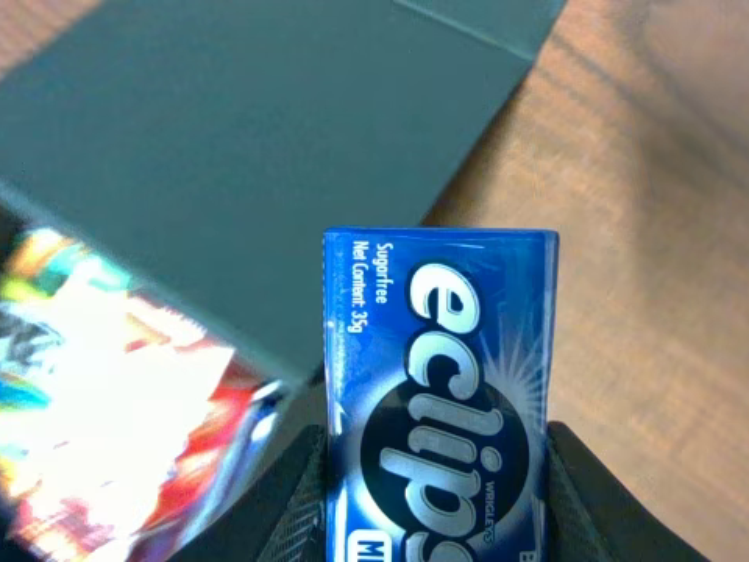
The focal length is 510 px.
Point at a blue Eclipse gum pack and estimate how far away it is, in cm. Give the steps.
Location: (437, 291)
Endpoints: (328, 394), (545, 394)
Apparent size = 545 − 328 = 217 px
True size ≈ 3.4 cm
Distance from the camera = focal length × true size ÷ apparent size = 510 × 3.4 ÷ 217 = 8.0 cm
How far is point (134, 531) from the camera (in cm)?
22.9
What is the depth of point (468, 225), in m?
0.251
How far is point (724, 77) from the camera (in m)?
0.222
